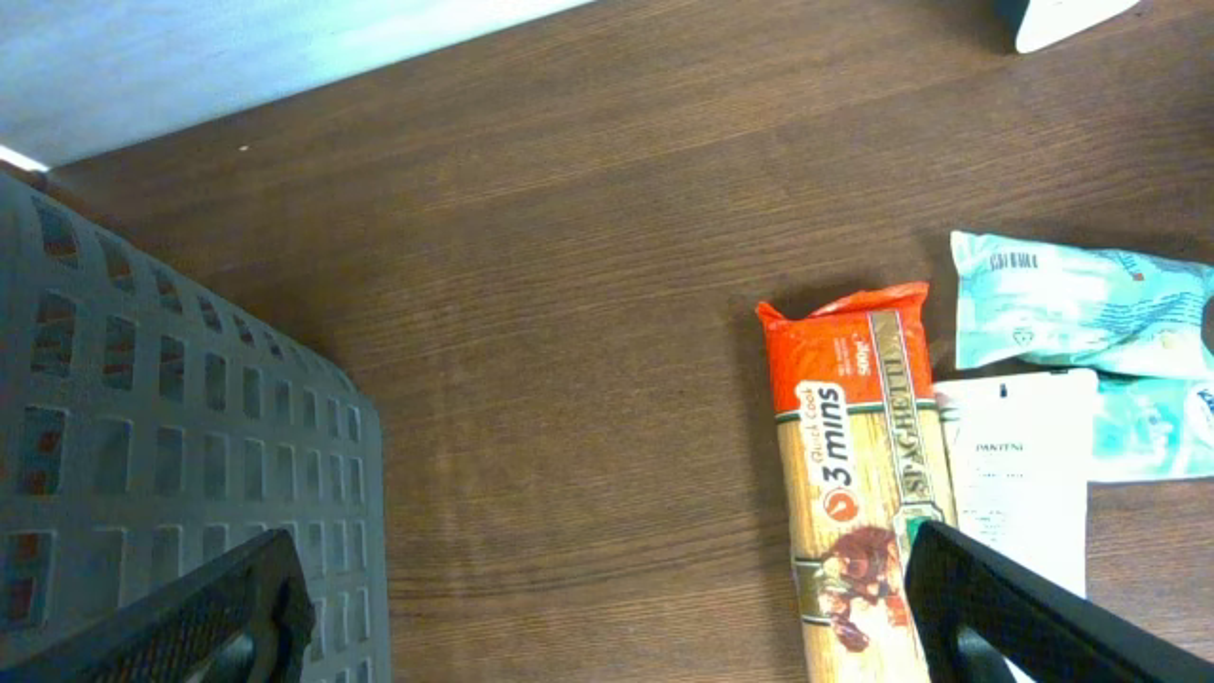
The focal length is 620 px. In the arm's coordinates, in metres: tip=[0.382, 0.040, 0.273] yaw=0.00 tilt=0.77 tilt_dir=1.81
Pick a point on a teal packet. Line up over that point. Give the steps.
Teal packet: at (1097, 310)
Going straight down, the gripper lands at: (712, 535)
Error right in the image ~ 0.206 m
Error up in the image ~ 0.114 m
Image right, in the arm's axes = (cos(yaw), sin(yaw)) = (cos(0.00), sin(0.00)) = (1.000, 0.000)
Image up, in the arm's axes = (-sin(yaw), cos(yaw)) = (0.000, 1.000)
Move = error right * image right + error up * image up = 0.206 * (1.000, 0.000) + 0.114 * (0.000, 1.000) = (0.206, 0.114) m
Target = tip + move = (0.382, 0.040) + (0.206, 0.114) = (0.588, 0.154) m
Length of the move = sqrt(0.206**2 + 0.114**2) = 0.235 m
Lined up already (within 0.02 m)? 0.235 >= 0.02, so no
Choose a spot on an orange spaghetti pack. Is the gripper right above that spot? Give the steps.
Orange spaghetti pack: at (858, 418)
Going straight down, the gripper lands at: (712, 535)
Error right in the image ~ 0.081 m
Error up in the image ~ 0.060 m
Image right, in the arm's axes = (cos(yaw), sin(yaw)) = (cos(0.00), sin(0.00)) = (1.000, 0.000)
Image up, in the arm's axes = (-sin(yaw), cos(yaw)) = (0.000, 1.000)
Move = error right * image right + error up * image up = 0.081 * (1.000, 0.000) + 0.060 * (0.000, 1.000) = (0.081, 0.060) m
Target = tip + move = (0.382, 0.040) + (0.081, 0.060) = (0.463, 0.100) m
Length of the move = sqrt(0.081**2 + 0.060**2) = 0.101 m
Lined up (within 0.02 m)? 0.101 >= 0.02, so no
